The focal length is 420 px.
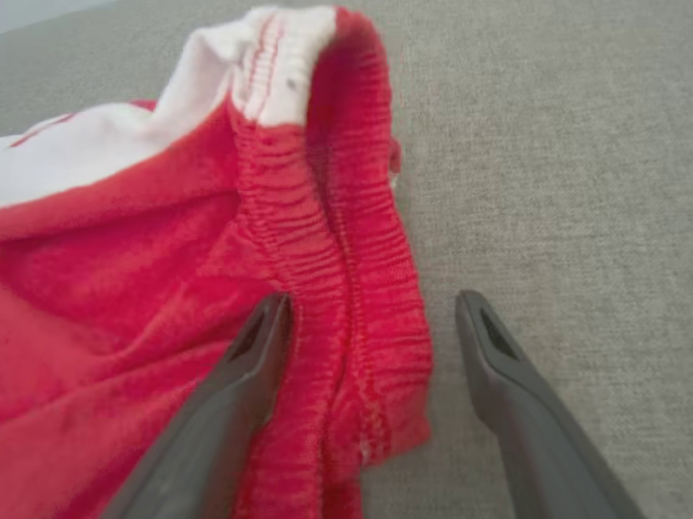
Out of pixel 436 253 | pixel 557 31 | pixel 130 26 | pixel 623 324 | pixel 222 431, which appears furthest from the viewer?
pixel 130 26

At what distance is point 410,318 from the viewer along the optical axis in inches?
4.08

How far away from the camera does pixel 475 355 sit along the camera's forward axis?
8.6cm

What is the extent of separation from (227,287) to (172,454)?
0.177ft

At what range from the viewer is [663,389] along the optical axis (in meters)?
0.08

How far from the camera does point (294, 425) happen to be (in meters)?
0.10

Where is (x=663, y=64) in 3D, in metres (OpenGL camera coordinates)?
(0.105, 0.065, -0.129)

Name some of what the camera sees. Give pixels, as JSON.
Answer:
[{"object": "garment", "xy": [56, 339]}]

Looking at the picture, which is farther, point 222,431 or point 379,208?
point 379,208

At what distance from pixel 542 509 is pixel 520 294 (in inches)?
2.27

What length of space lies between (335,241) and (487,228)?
0.04 m

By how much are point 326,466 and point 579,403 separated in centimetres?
6.0

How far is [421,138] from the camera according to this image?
0.14m

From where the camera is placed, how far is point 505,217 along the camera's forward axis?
116 millimetres

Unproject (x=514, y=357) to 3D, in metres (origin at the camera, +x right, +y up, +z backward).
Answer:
(0.036, -0.021, -0.084)

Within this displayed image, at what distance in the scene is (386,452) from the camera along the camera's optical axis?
3.69 inches

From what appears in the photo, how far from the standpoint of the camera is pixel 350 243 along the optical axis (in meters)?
0.11

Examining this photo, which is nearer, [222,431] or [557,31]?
[222,431]
